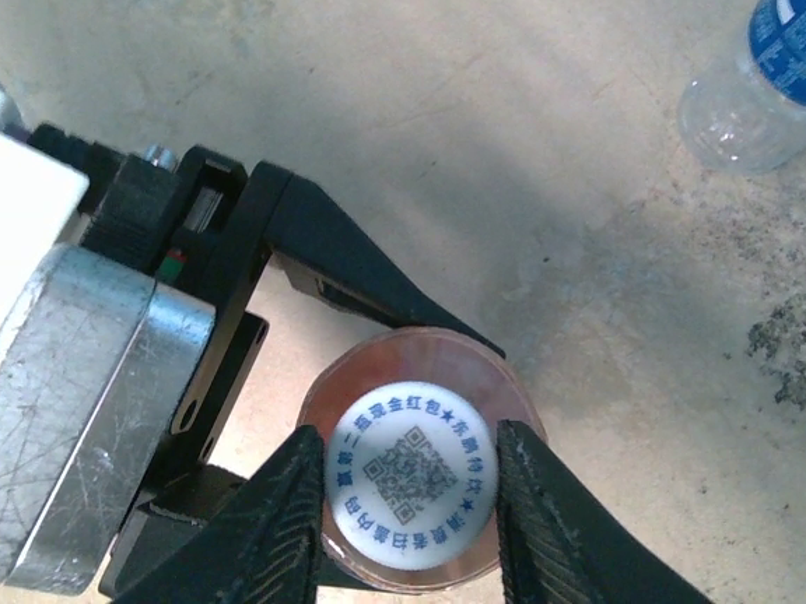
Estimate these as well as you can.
Operator: If the gripper always grabs whichever remaining object is closest to the camera, would it grab the white cap at [412, 463] later than the bottle at [775, 92]?
Robot: No
Operator: Suppose this photo were printed on window glass so it reads correctly from indoors. Seen from outdoors, is the bottle at [775, 92] to the right or left of the white cap at [412, 463]?
Robot: Left
Operator: Which way, rightward or leftward in the camera's view, must the white cap at [412, 463] be slid to knock into the bottle at [775, 92]?
Robot: Rightward
